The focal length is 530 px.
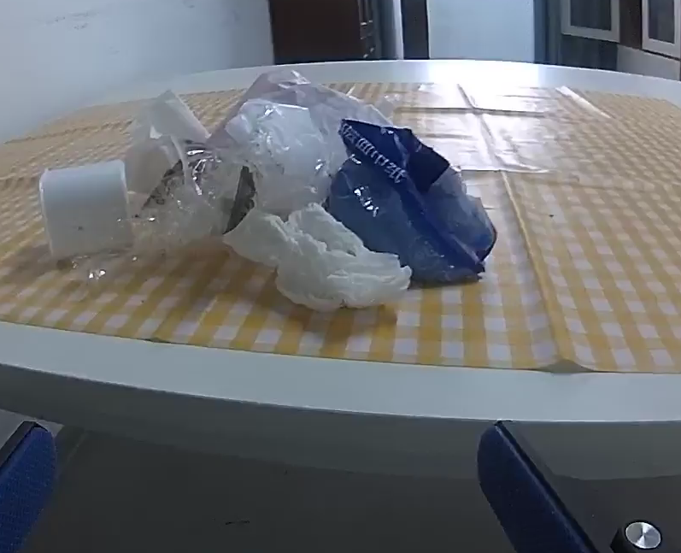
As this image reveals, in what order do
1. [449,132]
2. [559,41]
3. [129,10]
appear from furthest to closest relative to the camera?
[559,41] > [129,10] > [449,132]

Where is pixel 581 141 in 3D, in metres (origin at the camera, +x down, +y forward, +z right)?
(-0.152, 0.544, 0.279)

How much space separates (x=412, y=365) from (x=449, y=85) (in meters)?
0.746

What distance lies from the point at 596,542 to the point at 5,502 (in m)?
0.105

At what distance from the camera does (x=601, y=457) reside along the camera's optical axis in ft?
0.637

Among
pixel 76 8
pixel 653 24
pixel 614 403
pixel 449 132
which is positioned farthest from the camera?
pixel 653 24

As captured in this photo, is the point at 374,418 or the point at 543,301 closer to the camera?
the point at 374,418

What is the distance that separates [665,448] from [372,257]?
165 mm

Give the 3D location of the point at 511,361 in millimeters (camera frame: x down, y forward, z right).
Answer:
(37, 223, 77)

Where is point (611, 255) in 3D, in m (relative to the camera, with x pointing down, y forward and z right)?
(-0.014, 0.306, 0.175)

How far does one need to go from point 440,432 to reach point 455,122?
49.7 cm

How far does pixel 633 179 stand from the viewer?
0.429 m

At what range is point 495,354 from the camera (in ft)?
0.750

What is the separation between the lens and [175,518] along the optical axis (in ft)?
3.147

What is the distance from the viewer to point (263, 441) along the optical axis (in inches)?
8.54

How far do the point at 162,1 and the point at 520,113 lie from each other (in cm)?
123.8

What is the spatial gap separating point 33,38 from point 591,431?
1158mm

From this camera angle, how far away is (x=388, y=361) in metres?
0.228

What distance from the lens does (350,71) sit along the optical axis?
3.445 ft

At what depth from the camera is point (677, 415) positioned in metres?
0.183

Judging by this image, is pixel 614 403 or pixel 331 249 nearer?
pixel 614 403

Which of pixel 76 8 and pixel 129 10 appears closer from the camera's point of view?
pixel 76 8

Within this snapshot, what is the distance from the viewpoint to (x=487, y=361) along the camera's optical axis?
22.5 centimetres
